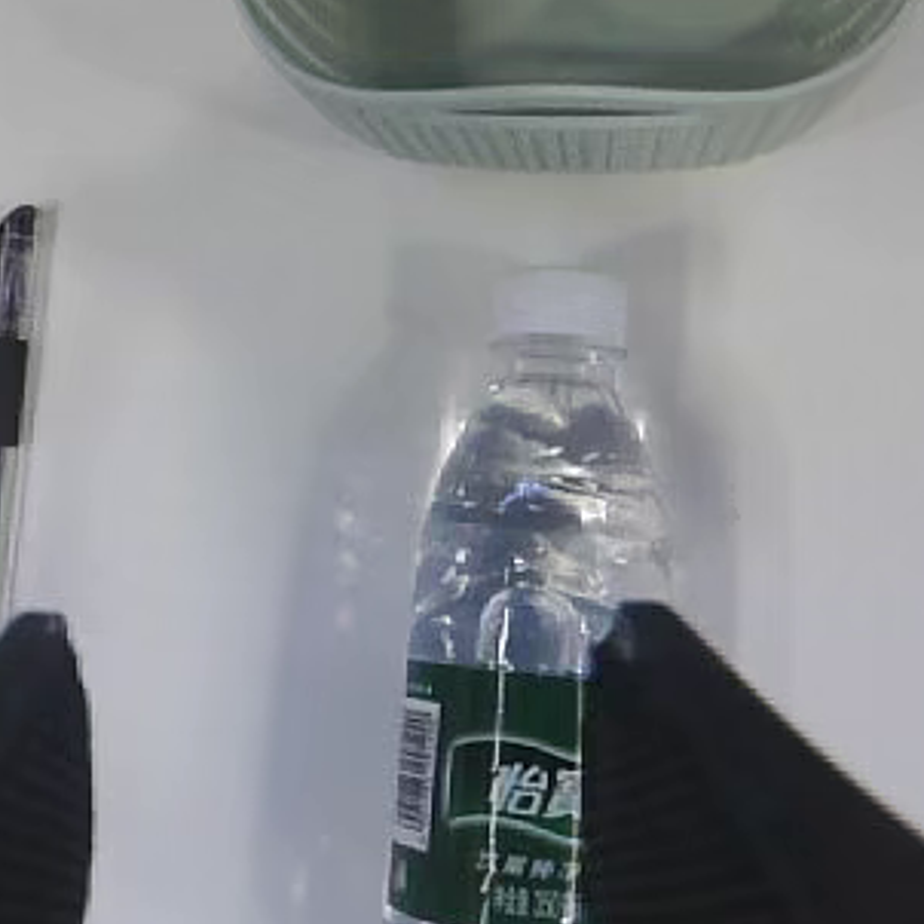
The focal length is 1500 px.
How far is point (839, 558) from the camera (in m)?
0.368
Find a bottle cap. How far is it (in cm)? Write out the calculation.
Location: (540, 304)
Edge pixels: (496, 300), (624, 312)
Span in pixels = √((624 - 496)² + (312 - 300)²) = 129 px
Actual span ≈ 3.0 cm
Depth = focal length · actual span / span in pixels = 1500 · 3.0 / 129 = 34.9 cm
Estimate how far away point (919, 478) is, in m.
0.369
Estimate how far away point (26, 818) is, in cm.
9.7
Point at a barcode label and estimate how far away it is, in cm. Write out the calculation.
Location: (417, 714)
Edge pixels: (409, 844), (422, 701)
Span in pixels = √((422 - 409)² + (844 - 701)²) = 144 px
Actual span ≈ 3.0 cm
Depth = focal length · actual span / span in pixels = 1500 · 3.0 / 144 = 31.2 cm
